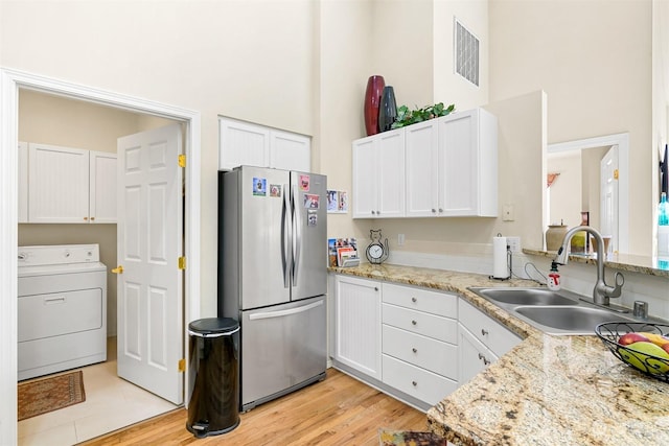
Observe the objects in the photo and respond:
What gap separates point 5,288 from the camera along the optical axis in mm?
1867

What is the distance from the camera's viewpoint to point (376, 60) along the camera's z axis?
388 cm

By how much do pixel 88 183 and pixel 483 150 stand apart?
3956 millimetres

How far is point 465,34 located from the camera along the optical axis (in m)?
3.81

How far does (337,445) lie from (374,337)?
91 centimetres

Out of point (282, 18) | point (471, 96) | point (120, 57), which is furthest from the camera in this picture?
point (471, 96)

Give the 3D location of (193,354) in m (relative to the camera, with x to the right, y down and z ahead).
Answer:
(-0.95, 0.89, 2.32)

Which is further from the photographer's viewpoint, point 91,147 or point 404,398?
point 91,147

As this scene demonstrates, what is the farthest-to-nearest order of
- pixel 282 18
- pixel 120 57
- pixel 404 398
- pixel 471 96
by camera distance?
pixel 471 96 → pixel 282 18 → pixel 404 398 → pixel 120 57

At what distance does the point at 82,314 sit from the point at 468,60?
15.8ft

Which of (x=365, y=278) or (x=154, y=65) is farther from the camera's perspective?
(x=365, y=278)

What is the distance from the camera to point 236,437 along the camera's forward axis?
7.33 ft

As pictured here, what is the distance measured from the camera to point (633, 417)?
75 centimetres

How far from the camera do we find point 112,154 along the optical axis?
153 inches

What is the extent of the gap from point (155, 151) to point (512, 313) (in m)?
2.75

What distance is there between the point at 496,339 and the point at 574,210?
3.76 meters

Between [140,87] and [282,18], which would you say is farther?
[282,18]

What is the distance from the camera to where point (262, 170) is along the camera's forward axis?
2.61m

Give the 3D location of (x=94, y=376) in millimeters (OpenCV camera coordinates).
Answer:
(-2152, 1378, 3092)

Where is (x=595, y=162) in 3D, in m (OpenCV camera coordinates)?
(2.84, -0.66, 3.76)

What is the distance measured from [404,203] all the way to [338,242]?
77cm

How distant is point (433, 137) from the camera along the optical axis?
288cm

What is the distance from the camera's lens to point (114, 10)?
2.22 meters
